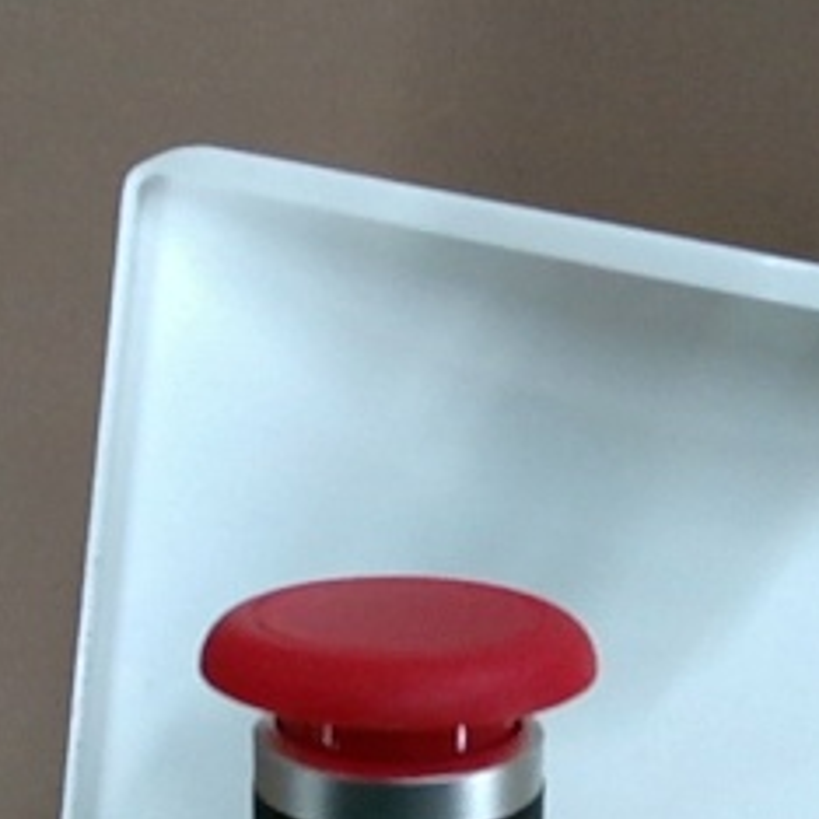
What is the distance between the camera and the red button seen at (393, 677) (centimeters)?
The estimated depth of the red button seen at (393, 677) from the camera is 12.8 centimeters.
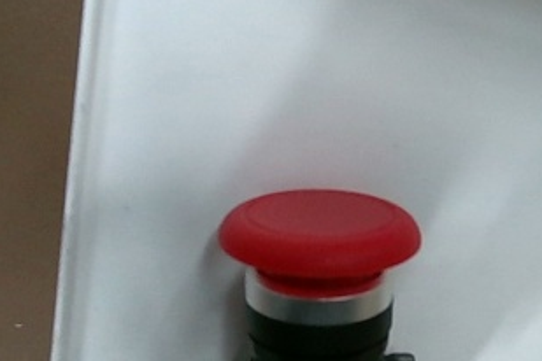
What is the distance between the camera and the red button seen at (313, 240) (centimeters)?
The estimated depth of the red button seen at (313, 240) from the camera is 12.6 centimeters.
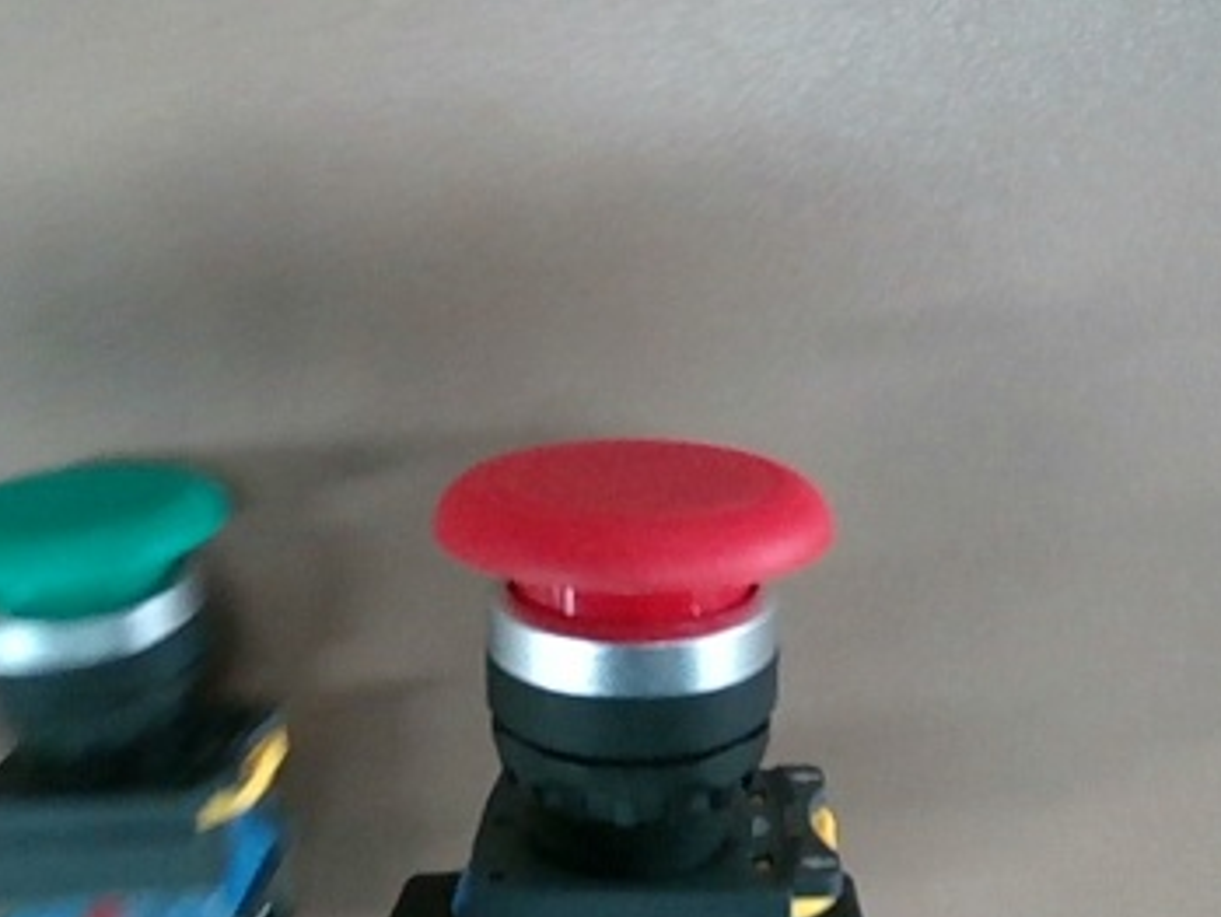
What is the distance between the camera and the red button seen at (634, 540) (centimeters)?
The estimated depth of the red button seen at (634, 540) from the camera is 12.9 centimeters.
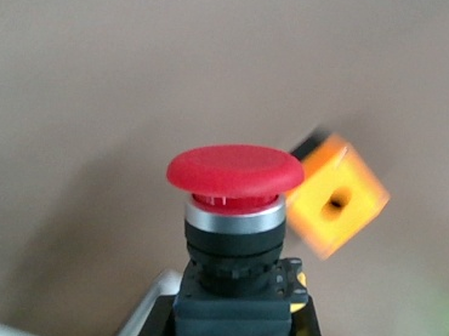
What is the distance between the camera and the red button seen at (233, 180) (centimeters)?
The estimated depth of the red button seen at (233, 180) from the camera is 13.0 centimeters.
